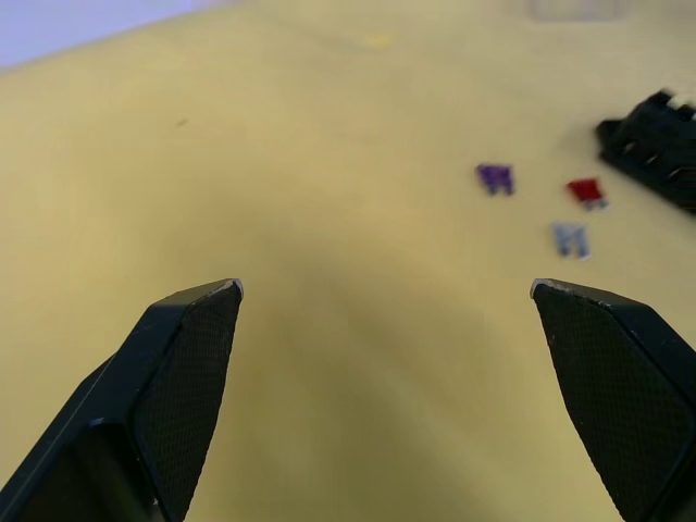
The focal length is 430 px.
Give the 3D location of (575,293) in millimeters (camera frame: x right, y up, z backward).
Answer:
(45, -6, -83)

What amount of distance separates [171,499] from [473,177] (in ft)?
0.69

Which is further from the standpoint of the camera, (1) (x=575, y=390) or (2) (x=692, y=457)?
(1) (x=575, y=390)

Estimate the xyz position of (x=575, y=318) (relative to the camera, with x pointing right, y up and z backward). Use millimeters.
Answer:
(45, -11, -83)

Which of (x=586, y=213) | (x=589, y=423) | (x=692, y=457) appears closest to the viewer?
(x=692, y=457)

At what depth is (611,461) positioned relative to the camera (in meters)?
0.07

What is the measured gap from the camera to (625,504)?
6.8 centimetres

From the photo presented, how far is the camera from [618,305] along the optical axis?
2.98 inches

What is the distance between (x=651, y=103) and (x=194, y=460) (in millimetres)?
295

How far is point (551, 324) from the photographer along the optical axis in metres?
0.09

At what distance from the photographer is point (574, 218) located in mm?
225

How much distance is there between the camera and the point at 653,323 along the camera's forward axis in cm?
7.1

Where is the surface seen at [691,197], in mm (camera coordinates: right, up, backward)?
(189, 35, -232)

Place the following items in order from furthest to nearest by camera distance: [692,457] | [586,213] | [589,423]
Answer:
[586,213], [589,423], [692,457]

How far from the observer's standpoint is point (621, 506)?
6.9 cm

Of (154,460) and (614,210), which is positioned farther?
(614,210)

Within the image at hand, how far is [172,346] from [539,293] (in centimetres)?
7.7

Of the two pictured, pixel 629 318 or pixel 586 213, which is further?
pixel 586 213

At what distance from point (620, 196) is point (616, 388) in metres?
0.21

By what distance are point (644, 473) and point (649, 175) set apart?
23.0cm

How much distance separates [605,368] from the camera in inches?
2.93

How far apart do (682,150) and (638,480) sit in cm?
23.2

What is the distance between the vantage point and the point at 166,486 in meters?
0.06
